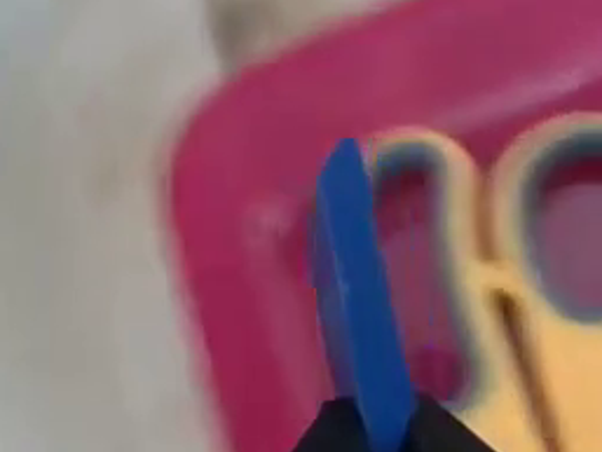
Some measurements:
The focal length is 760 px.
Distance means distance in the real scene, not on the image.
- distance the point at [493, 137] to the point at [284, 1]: 0.08 m
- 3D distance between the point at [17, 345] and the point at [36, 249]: 0.03 m
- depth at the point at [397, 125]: 0.18 m
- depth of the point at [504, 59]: 0.18 m
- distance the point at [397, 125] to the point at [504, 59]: 0.03 m
